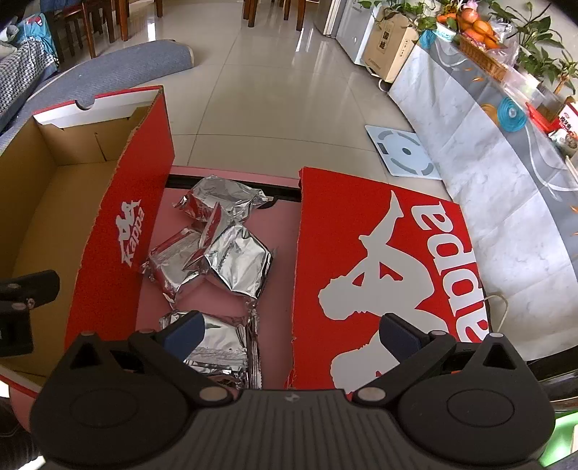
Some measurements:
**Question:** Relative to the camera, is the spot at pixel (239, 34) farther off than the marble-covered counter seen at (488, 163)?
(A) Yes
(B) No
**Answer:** A

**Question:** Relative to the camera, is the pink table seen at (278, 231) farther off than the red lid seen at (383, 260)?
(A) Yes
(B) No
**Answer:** A

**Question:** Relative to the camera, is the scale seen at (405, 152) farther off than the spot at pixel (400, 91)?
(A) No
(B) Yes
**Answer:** A

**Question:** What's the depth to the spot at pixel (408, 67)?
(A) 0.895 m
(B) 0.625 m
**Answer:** A

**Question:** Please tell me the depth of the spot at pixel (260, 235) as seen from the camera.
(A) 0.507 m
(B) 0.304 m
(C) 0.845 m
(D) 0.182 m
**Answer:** B

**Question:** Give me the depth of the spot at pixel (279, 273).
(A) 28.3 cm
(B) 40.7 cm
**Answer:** A

